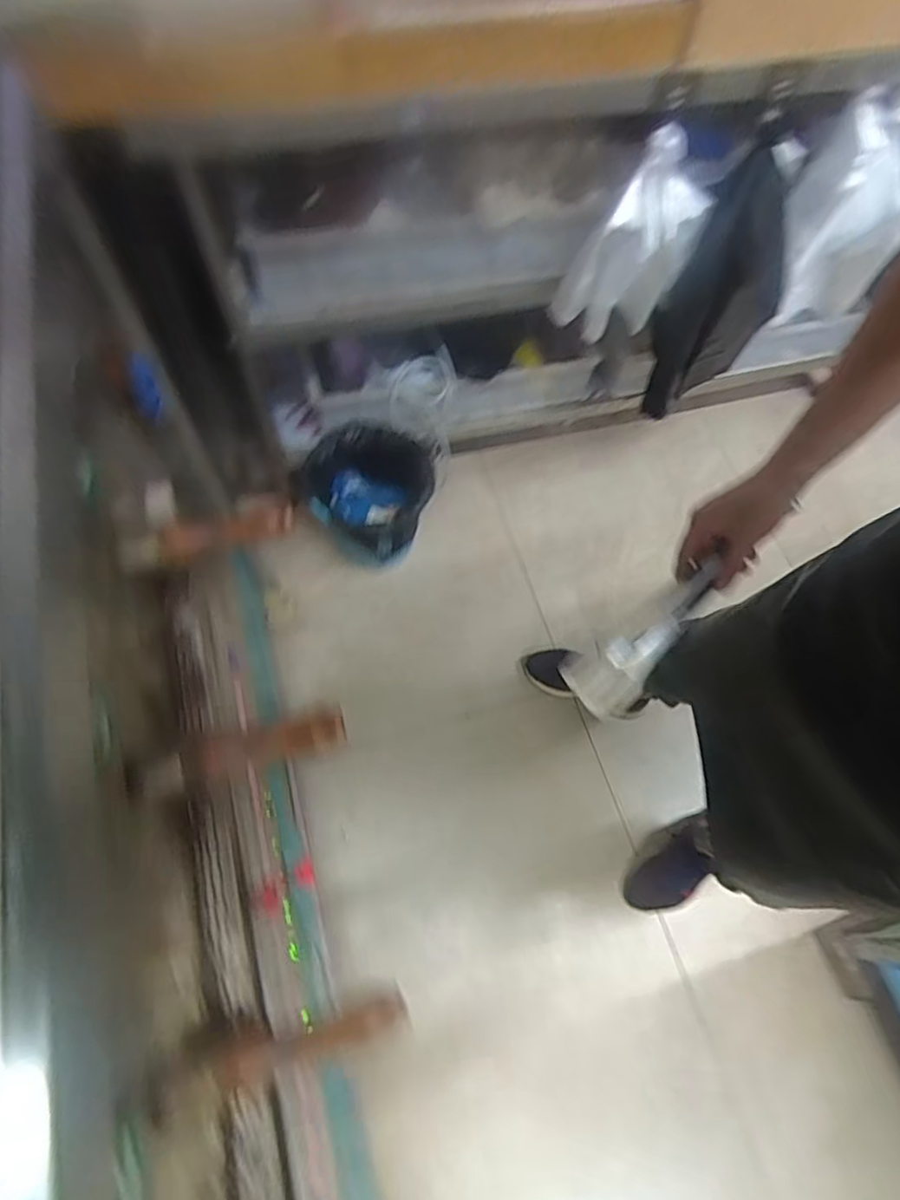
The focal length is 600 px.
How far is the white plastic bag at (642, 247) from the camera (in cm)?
88.3
